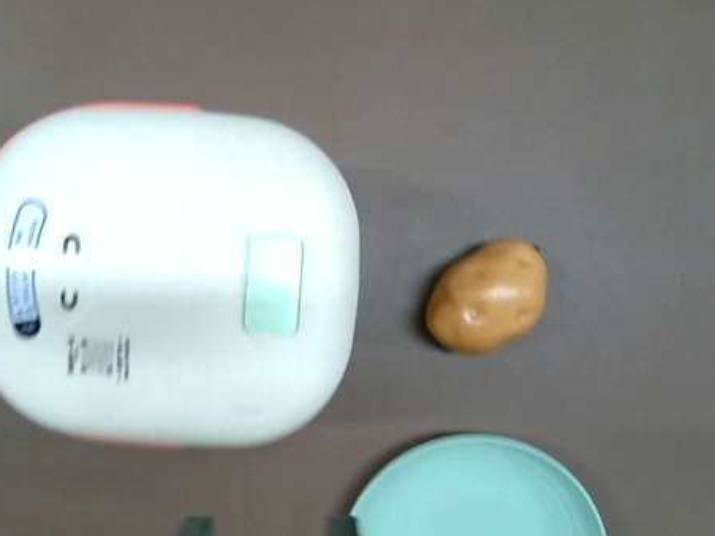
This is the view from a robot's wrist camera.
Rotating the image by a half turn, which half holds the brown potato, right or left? Left
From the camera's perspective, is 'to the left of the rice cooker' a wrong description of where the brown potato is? Yes
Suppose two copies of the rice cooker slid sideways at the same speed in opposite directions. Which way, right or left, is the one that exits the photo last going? Right
